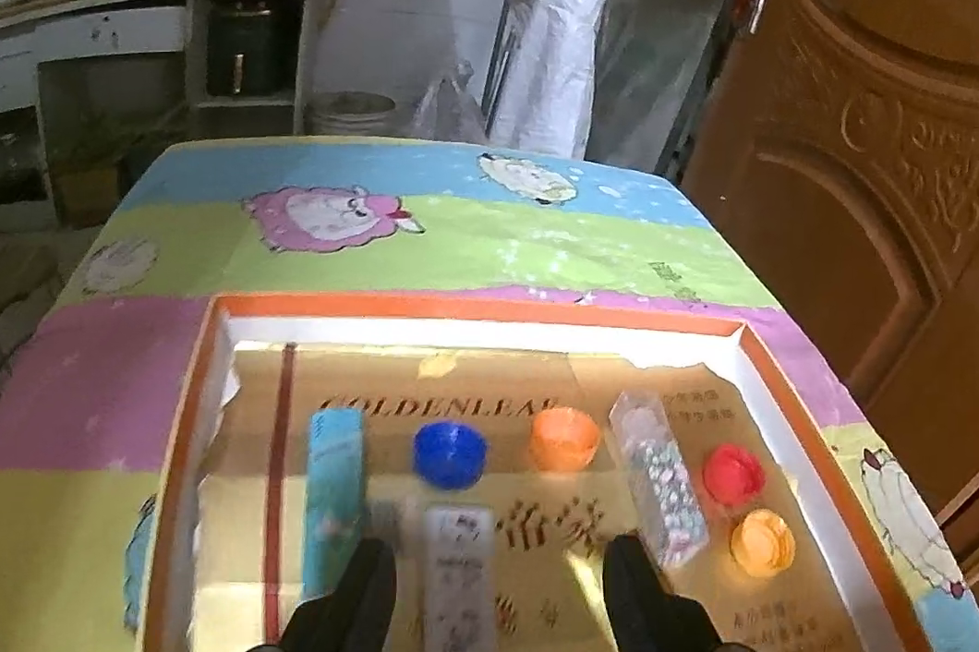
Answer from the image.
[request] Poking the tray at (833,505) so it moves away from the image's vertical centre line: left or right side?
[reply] left
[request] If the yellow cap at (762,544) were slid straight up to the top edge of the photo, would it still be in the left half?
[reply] no
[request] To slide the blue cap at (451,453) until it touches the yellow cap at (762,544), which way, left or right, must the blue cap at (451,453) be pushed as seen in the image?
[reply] right
